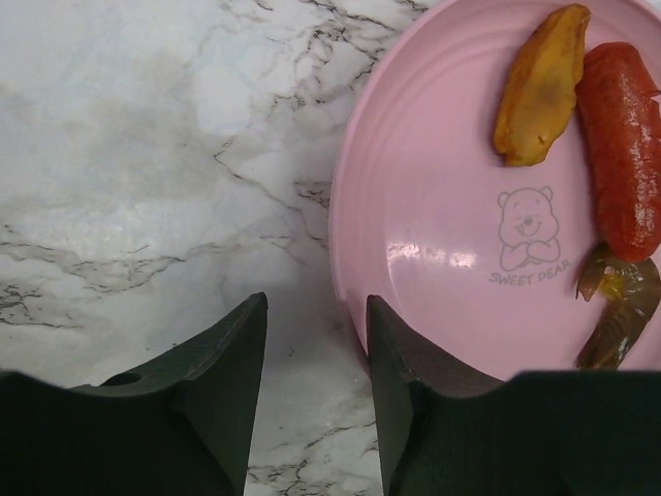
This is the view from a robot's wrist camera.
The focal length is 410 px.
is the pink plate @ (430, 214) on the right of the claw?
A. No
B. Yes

B.

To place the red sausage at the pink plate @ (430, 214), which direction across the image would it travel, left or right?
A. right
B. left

B.

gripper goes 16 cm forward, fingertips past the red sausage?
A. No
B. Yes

B.

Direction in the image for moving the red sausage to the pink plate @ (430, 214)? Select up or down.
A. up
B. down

B.

